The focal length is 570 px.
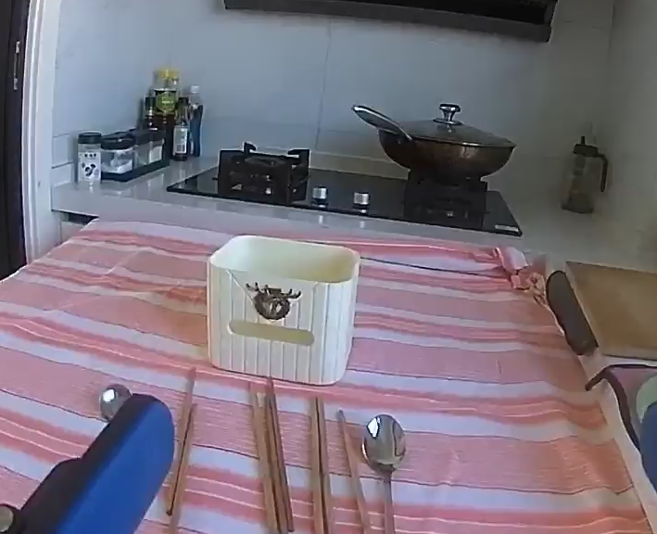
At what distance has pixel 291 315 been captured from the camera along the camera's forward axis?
61.6 cm

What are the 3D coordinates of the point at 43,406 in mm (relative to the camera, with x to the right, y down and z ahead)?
(-303, 148, 535)

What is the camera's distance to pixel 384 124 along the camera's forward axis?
3.532ft

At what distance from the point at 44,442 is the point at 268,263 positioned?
357 millimetres

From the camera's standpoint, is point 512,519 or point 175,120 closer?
point 512,519

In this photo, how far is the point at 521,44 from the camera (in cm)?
142.4

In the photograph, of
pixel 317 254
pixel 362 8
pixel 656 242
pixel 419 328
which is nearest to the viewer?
pixel 317 254

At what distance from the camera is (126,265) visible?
3.024 ft

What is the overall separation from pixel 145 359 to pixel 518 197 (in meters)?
1.13

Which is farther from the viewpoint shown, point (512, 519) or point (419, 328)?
point (419, 328)

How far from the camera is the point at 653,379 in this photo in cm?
52.2

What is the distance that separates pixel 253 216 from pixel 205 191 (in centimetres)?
19.2

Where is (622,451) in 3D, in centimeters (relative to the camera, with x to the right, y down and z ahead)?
(28.5, 19.0, 49.1)

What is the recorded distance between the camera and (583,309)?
0.72 metres

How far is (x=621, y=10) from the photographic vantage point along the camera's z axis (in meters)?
1.25

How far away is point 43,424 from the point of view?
507 mm

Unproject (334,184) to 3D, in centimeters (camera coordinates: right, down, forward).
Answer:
(1.2, -20.0, 138.6)

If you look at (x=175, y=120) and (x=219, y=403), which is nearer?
(x=219, y=403)

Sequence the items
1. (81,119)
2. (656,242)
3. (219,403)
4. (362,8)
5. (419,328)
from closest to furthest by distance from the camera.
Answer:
(219,403), (419,328), (656,242), (81,119), (362,8)

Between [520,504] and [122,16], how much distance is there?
1.38m

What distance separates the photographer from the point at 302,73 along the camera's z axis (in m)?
1.56

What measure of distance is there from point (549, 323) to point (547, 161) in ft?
2.71

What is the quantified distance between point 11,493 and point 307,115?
1.36 m
